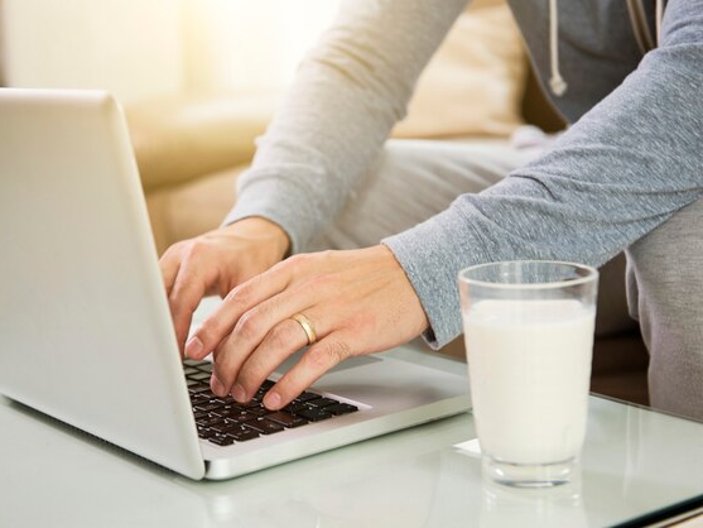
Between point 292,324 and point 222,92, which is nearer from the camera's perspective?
point 292,324

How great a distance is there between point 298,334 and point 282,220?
374mm

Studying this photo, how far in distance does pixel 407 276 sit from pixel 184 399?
0.24 metres

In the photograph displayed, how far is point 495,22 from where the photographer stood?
2385mm

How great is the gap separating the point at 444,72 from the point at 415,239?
164cm

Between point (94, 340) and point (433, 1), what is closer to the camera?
point (94, 340)

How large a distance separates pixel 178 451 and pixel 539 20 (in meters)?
0.89

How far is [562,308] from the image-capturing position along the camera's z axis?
582 millimetres

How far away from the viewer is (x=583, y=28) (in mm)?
1314

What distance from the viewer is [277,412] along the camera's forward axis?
0.74 m

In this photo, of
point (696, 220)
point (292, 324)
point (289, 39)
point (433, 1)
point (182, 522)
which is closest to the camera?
point (182, 522)

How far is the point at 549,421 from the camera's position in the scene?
59 cm

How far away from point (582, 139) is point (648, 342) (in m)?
0.23

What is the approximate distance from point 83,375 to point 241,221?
41 cm

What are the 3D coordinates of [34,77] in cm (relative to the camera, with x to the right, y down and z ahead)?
(-91, -54, 317)

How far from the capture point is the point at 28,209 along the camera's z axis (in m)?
0.66

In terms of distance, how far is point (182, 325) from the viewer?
34.5 inches

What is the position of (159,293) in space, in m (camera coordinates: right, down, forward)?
(-0.10, 0.02, 0.59)

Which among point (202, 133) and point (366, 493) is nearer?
point (366, 493)

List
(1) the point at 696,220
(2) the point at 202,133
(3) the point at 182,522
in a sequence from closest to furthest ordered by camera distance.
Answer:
(3) the point at 182,522 → (1) the point at 696,220 → (2) the point at 202,133

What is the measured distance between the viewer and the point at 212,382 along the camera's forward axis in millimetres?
764

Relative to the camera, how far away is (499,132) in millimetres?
2324

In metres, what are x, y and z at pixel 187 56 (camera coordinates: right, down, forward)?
(-0.53, -0.67, 3.54)
